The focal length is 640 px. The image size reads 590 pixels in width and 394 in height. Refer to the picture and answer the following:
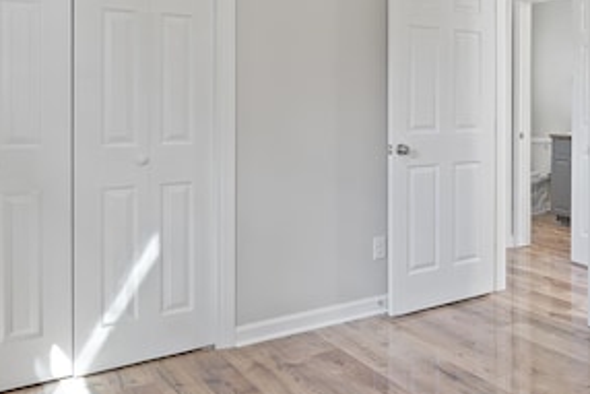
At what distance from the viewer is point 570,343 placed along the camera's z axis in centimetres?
307

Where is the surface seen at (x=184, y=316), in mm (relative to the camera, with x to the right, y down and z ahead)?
(-480, 539, 3307)

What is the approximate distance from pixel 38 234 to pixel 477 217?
2.27 meters

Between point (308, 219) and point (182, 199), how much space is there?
0.66 m

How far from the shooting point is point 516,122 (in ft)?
16.0

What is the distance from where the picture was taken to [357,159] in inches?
142

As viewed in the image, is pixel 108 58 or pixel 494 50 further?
pixel 494 50

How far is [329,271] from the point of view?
11.8 feet

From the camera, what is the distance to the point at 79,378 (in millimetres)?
3122

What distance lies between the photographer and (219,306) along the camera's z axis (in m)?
3.34

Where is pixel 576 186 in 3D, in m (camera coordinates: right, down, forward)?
(2.21, -0.06, 4.80)

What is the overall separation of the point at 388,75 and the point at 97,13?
1463 mm

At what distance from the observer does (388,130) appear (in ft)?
11.6

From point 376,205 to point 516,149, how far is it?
72.9 inches

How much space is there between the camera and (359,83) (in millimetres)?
3550

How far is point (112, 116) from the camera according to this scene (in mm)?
3028

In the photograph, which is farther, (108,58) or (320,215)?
(320,215)

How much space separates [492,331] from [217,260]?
143cm

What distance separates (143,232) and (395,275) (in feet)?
4.33

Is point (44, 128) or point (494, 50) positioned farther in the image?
point (494, 50)

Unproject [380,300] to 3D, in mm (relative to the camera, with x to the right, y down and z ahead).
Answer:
(500, 579, 3756)
